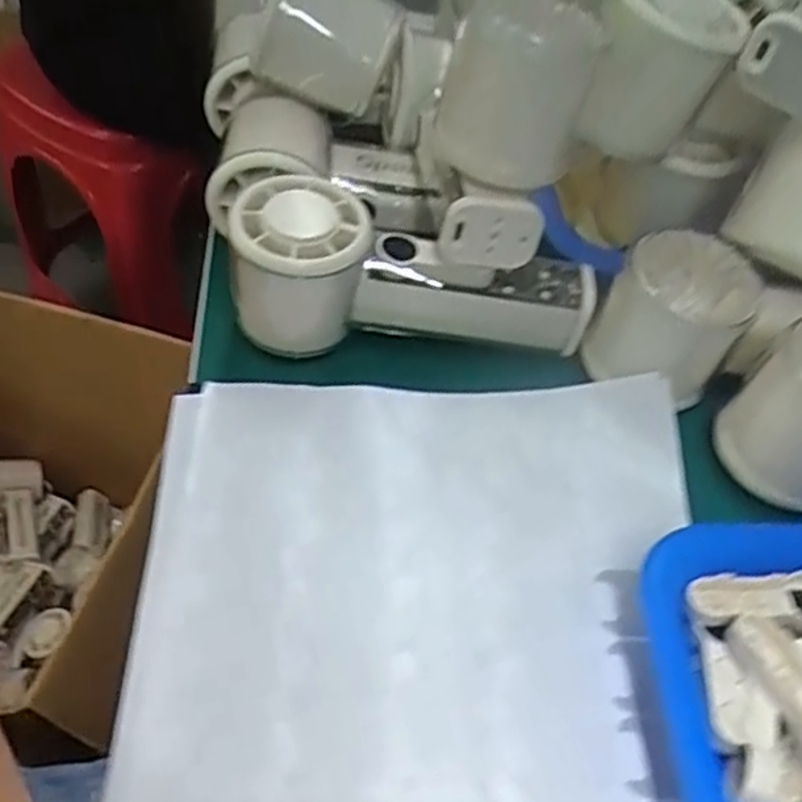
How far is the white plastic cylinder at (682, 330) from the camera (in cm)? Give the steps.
Opposite edges: (692, 230), (610, 378)
Actual span ~ 7.0 cm
Apparent span = sqrt((692 - 610)**2 + (378 - 230)**2) = 169 px
Focal length ~ 800 px
Depth = focal length * actual span / apparent span = 800 * 7.0 / 169 = 33.1 cm
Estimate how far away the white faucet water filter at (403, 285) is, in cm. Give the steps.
Opposite edges: (229, 269), (588, 269)
Actual span ~ 15.5 cm
Apparent span = 588 - 229 = 359 px
Depth = focal length * actual span / apparent span = 800 * 15.5 / 359 = 34.5 cm
